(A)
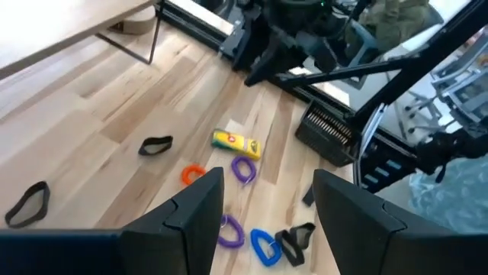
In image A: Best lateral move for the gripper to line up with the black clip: left.
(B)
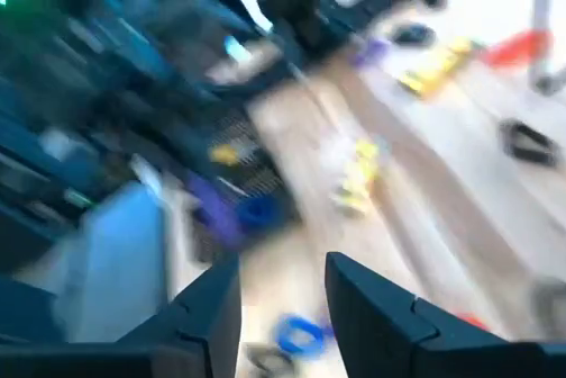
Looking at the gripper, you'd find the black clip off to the right in this shot.
